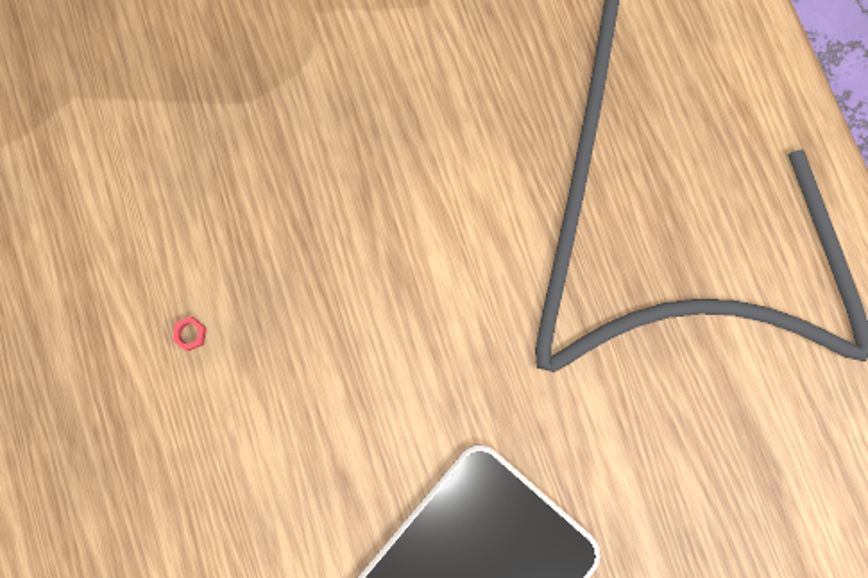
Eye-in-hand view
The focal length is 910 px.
(1) How far across, left or right, is the phone at x=466, y=568 from the jaws?
Solution: 3.7 cm right.
(2) fingers to the nut at x=179, y=333 how far
Solution: 31.4 cm.
(3) Is the spot at x=441, y=179 on the gripper's right or left side?
Solution: Right.
(4) How deep is the phone at x=466, y=568 relative to the fingertips, in the gripper's pointing direction?
Solution: 18.5 cm.
